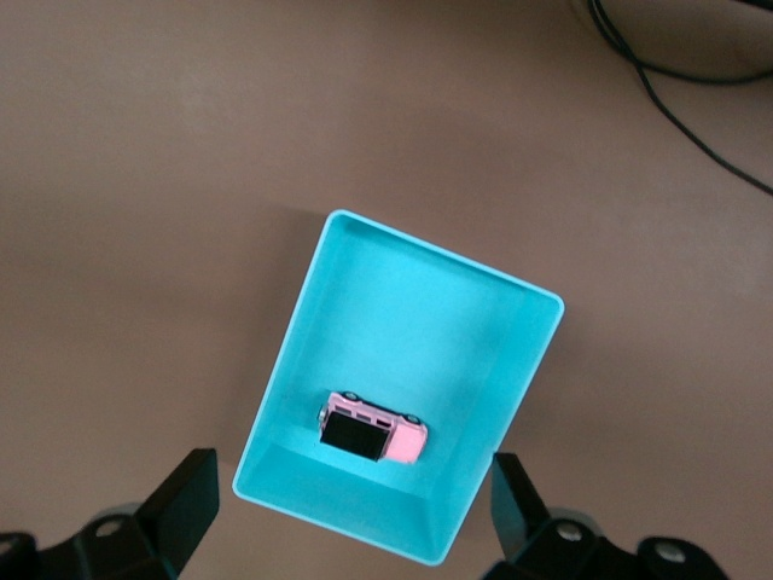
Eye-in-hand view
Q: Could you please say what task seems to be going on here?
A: The gripper seems to be either picking up a toy car from a bin or placing it there.
Q: fingertips to the turquoise bin at x=417, y=314, forward component along the tool axis only? (Unit: cm)
A: 38.2 cm in the pointing direction.
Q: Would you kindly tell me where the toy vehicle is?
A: In the turquoise bin
Q: How far away from the fingertips is the pink jeep toy at x=372, y=434? (Unit: cm)
A: Looks like 37.8 cm.
Q: Exercise: find the lateral displacement from the fingertips to the turquoise bin at x=417, y=314. (Unit: cm)
A: Close to 4.7 cm to the right.
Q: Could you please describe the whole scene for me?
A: A turquoise rectangular bin sits at an angle on a plain brownish surface, with a small pink and black toy vehicle inside it. Two black gripper fingers reach in from the bottom corners of the view. Dark cables lie in the top right corner.
